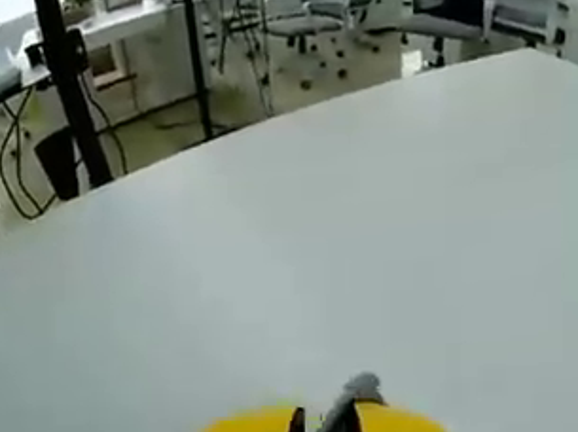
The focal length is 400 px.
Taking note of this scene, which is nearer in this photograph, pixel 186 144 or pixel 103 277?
pixel 103 277

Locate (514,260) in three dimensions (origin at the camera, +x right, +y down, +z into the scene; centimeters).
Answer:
(14.4, 2.8, 22.8)

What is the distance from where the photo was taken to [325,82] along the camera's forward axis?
2.564 meters

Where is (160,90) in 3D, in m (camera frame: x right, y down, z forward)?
(-0.885, -0.860, 2.557)

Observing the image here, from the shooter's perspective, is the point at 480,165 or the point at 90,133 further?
the point at 90,133

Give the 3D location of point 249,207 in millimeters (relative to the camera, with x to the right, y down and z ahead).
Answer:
(-30, -6, 299)

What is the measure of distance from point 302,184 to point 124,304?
0.531 feet

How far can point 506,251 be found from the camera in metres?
0.235

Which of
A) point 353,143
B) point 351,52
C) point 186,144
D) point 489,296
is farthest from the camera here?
point 351,52

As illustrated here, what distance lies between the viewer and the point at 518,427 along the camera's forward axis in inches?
5.68

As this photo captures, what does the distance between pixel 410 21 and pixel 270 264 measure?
7.336ft

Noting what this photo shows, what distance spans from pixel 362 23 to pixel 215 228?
3.338 meters

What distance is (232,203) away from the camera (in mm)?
304

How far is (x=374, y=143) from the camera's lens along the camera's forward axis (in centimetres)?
36.0

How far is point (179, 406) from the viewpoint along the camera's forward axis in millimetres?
175

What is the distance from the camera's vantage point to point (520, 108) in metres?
0.412

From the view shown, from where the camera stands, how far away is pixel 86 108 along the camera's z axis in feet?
1.688

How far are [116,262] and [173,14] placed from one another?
1860mm

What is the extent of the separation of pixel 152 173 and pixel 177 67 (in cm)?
241.4

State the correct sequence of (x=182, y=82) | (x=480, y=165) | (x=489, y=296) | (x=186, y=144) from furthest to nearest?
(x=182, y=82)
(x=186, y=144)
(x=480, y=165)
(x=489, y=296)

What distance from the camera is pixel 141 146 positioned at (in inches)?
85.61

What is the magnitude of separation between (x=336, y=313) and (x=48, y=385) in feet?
0.566
